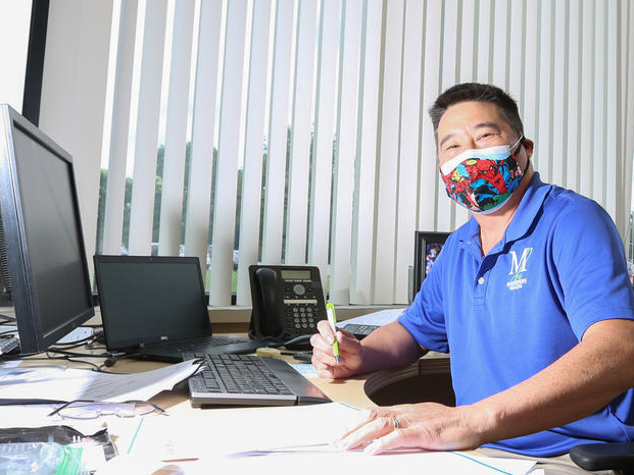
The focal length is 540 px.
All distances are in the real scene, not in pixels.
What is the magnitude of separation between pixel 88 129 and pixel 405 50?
4.37ft

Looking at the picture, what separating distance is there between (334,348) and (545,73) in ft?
6.88

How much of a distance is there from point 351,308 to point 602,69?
187 cm

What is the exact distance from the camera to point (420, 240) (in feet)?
6.72

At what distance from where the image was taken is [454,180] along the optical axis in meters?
1.29

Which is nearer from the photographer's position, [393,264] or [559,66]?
[393,264]

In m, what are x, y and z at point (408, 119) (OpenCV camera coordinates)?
(0.39, -0.50, 2.30)

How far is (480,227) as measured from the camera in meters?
1.38

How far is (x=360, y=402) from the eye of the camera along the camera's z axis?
985 millimetres

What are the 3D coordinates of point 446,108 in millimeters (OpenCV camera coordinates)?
(335, -333, 1387)

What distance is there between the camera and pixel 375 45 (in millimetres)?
2241

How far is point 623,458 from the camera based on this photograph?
795 millimetres

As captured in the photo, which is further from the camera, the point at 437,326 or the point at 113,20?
the point at 113,20

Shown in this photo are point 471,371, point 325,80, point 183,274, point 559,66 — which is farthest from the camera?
point 559,66

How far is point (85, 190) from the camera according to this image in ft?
5.66

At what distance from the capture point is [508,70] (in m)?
2.56

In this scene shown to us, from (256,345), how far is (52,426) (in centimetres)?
84

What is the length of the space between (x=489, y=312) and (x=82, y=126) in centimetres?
135

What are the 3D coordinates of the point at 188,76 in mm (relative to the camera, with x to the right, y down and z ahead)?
(-446, -559, 1891)

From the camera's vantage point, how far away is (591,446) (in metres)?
0.84

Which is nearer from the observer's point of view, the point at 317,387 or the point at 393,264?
the point at 317,387

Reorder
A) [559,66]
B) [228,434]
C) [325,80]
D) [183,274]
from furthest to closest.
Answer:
[559,66], [325,80], [183,274], [228,434]

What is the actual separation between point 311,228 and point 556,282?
1.14 metres
